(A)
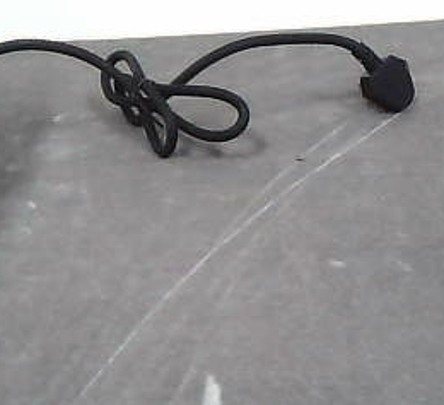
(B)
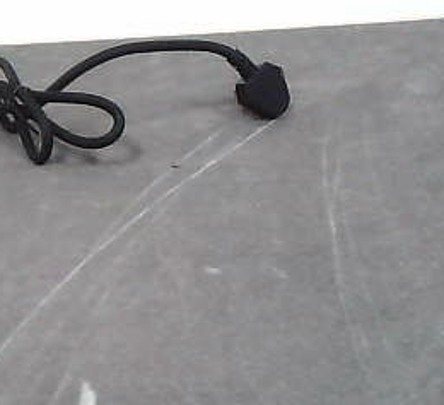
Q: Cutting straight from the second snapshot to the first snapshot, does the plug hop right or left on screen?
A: right
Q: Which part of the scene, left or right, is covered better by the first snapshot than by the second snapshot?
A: left
